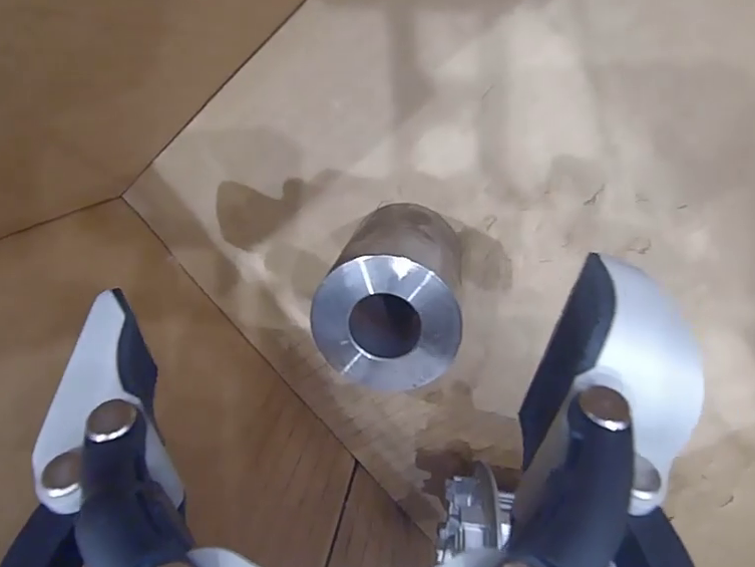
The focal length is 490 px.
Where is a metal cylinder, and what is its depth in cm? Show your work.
Pixel: (388, 323)
Edges: (314, 297), (456, 297)
Size in the image = 456 - 314 = 142 px
True size ≈ 3.6 cm
Distance = focal length * true size / size in the image = 490 * 3.6 / 142 = 12.4 cm
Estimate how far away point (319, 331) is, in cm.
13.0
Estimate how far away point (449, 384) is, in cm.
18.4
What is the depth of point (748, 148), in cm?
13.8
